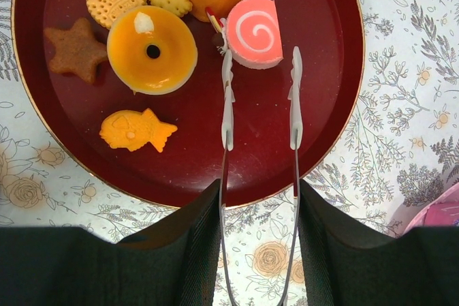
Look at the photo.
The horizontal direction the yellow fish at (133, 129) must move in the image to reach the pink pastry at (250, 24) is right.
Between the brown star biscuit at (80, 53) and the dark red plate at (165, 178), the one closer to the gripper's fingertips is the dark red plate.
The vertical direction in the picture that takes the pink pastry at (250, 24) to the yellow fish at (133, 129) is down.
